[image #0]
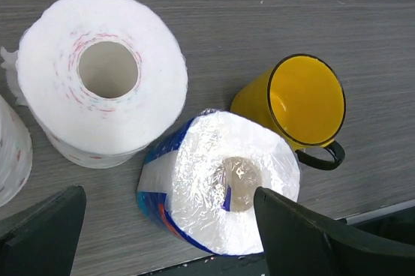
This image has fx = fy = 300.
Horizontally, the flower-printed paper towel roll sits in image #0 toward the left.
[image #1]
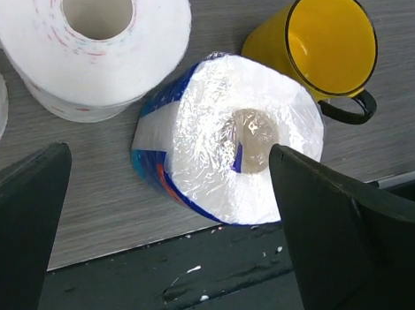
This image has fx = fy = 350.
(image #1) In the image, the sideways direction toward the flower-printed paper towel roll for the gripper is left.
